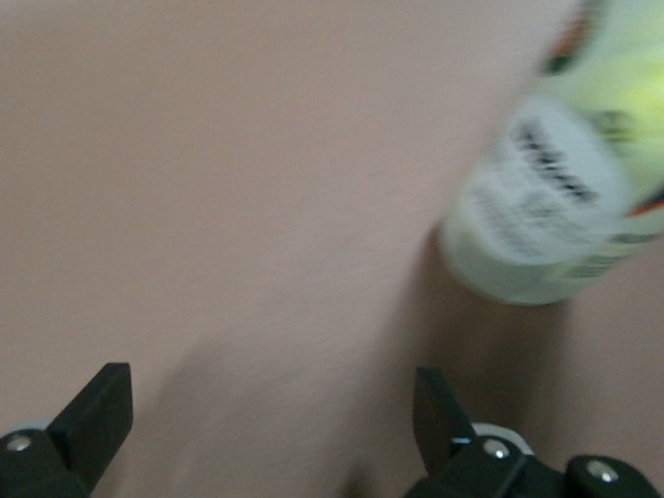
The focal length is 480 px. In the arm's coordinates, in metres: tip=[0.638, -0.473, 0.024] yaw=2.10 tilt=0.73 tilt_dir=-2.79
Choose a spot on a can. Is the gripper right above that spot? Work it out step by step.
Can: pixel (566, 164)
Where the gripper would land: (267, 410)
Offset right in the image ≈ 0.083 m
Offset up in the image ≈ 0.052 m
Image right, in the arm's axes = (cos(yaw), sin(yaw)) = (cos(2.10), sin(2.10)) = (-0.505, 0.863)
Image up, in the arm's axes = (-sin(yaw), cos(yaw)) = (-0.863, -0.505)
Move = offset right × image right + offset up × image up = 0.083 × (-0.505, 0.863) + 0.052 × (-0.863, -0.505) = (-0.087, 0.045) m
Target = tip + move = (0.638, -0.473) + (-0.087, 0.045) = (0.551, -0.428) m
Length of the move = √((-0.087)² + 0.045²) = 0.098 m
Lined up (within 0.02 m)? 0.098 ≥ 0.02, so no
